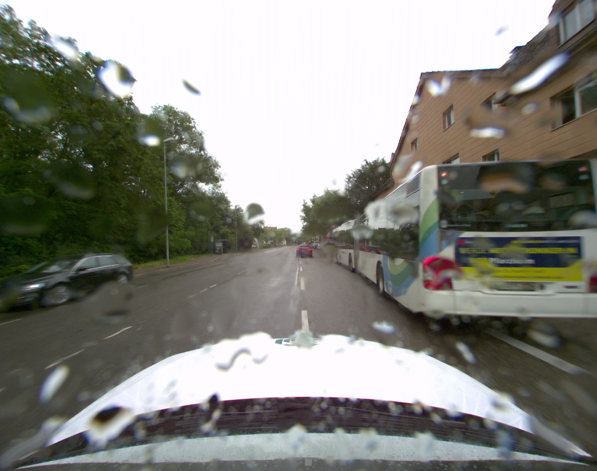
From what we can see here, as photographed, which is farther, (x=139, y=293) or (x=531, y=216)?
(x=139, y=293)

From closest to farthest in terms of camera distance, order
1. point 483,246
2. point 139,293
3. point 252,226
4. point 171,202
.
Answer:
point 483,246
point 139,293
point 171,202
point 252,226

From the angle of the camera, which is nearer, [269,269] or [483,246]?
[483,246]

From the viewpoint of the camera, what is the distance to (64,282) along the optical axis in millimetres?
7553

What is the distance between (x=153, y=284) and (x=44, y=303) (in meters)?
3.22

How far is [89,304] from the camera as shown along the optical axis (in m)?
6.44

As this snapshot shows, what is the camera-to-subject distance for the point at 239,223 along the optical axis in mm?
59932

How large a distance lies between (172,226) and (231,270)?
53.6 feet

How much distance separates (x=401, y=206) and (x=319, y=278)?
6.90 meters

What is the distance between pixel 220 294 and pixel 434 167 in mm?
6124

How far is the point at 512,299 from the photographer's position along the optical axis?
3823mm

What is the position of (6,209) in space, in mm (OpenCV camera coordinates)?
(-17136, -1487, 14612)

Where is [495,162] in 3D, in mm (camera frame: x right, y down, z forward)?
(2923, -1070, 3932)

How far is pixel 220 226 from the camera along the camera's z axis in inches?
2123

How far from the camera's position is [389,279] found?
6060 mm

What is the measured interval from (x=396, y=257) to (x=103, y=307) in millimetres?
6880

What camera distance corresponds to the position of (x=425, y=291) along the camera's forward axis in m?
4.02

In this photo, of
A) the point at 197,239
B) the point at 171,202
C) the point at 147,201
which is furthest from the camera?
the point at 197,239

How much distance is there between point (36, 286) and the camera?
23.7 feet

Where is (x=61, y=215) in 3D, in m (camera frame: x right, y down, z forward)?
(-13.67, -1.16, 14.43)

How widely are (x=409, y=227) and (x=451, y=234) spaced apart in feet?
1.96

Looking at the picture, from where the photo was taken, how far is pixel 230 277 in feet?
36.8

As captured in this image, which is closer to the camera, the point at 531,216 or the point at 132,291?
the point at 531,216
